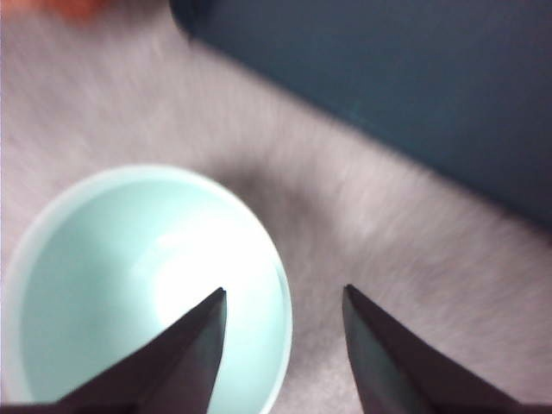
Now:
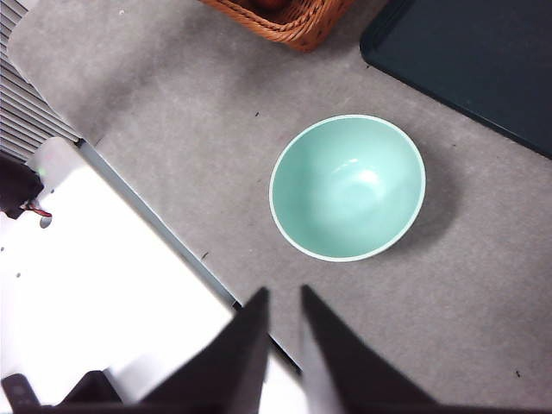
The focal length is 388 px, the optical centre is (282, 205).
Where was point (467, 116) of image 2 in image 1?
[356, 132]
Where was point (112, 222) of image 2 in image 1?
out of view
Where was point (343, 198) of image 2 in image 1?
[173, 293]
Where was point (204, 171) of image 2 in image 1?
out of view
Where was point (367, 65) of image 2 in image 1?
[189, 44]
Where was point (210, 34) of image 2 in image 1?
out of view
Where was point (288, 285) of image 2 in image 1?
out of view
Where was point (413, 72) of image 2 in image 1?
[264, 55]
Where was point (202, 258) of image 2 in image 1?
out of view
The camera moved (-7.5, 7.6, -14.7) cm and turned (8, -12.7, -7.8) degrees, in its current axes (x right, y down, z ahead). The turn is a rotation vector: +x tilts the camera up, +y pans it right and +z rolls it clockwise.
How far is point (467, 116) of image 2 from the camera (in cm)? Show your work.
In image 1: (356, 132)
Lens distortion: small
Corrected for the turn = (356, 132) rotated by (-8, 12.7, 7.8) degrees = (455, 201)
Shift in y = 201 - 116 = 85 px
Pixels from centre = 201 - 205 = -4 px
Depth = (focal length * move down - pixels from centre * move ahead) / shift = (388 * 7.6 - (-4) * (-14.7)) / 85 = (2948.8 - 58.8) / 85 = 2890 / 85 = 34.0 cm
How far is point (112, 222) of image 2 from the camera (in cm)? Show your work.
In image 1: out of view, so can't triangulate
Depth: about 43.7 cm
